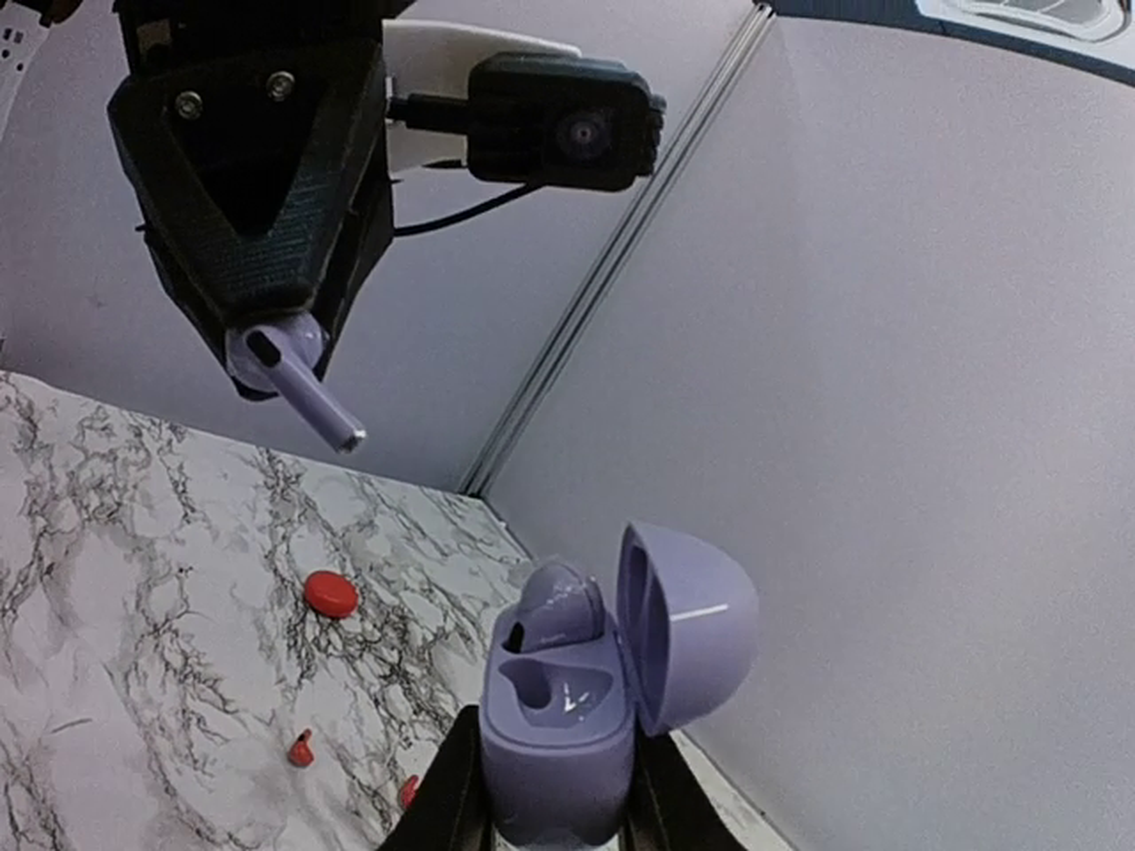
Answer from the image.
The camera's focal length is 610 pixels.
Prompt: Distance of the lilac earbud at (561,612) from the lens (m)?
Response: 0.089

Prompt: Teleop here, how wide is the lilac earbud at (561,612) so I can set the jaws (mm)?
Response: 13

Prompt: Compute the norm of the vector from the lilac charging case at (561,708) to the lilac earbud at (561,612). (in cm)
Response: 1.8

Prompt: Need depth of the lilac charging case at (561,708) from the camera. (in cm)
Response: 7.3

